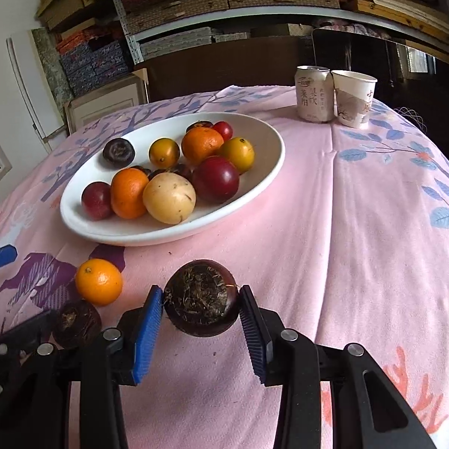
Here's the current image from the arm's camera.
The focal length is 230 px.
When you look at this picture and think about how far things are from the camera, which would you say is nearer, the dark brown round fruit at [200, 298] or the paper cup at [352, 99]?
dark brown round fruit
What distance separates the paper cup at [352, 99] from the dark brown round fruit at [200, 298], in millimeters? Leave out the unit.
337
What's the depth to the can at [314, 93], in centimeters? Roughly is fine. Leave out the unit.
27
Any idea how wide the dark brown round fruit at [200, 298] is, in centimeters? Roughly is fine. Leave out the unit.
4
